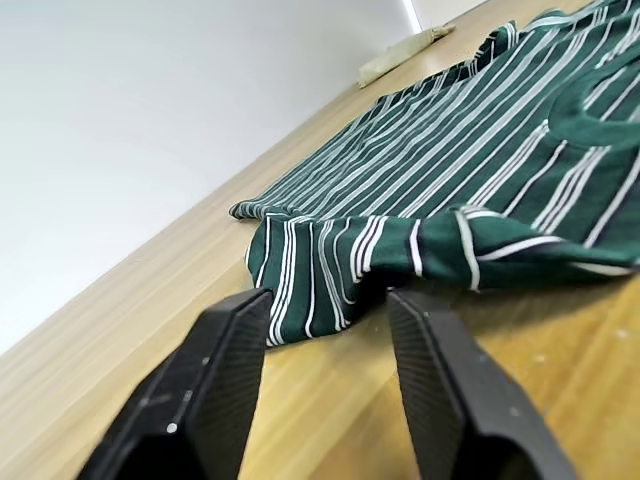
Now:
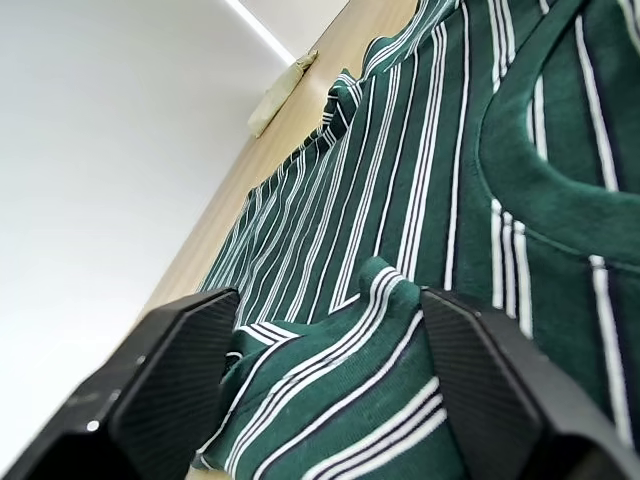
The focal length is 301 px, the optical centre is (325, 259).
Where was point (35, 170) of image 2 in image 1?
[158, 32]
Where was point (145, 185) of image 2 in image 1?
[241, 90]
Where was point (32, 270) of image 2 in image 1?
[123, 119]
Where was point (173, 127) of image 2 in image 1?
[284, 48]
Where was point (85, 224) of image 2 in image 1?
[180, 100]
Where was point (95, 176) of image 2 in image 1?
[204, 62]
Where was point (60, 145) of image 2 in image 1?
[187, 20]
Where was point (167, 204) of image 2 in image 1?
[252, 116]
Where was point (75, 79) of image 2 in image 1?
out of view
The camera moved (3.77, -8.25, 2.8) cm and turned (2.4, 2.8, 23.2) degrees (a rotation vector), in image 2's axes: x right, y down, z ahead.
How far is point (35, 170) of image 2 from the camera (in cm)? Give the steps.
Match in image 1: (158, 32)
Lens distortion: small
Corrected for the turn = (158, 32) rotated by (-2.4, -2.8, -23.2) degrees = (68, 130)
Shift in y = 130 − 170 = -40 px
Pixels from centre = 130 − 259 = -129 px
Depth = (focal length × move down − pixels from centre × move ahead) ÷ shift = (301 × (-8.25) − (-129) × 2.8) ÷ (-40) = (-2483.25 − (-361.2)) ÷ (-40) = -2122.05 ÷ (-40) = 53.1 cm
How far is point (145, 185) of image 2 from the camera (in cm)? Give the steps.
Match in image 1: (241, 90)
Lens distortion: small
Corrected for the turn = (241, 90) rotated by (-2.4, -2.8, -23.2) degrees = (169, 152)
Shift in y = 152 − 185 = -33 px
Pixels from centre = 152 − 259 = -107 px
Depth = (focal length × move down − pixels from centre × move ahead) ÷ shift = (301 × (-8.25) − (-107) × 2.8) ÷ (-33) = (-2483.25 − (-299.6)) ÷ (-33) = -2183.65 ÷ (-33) = 66.2 cm
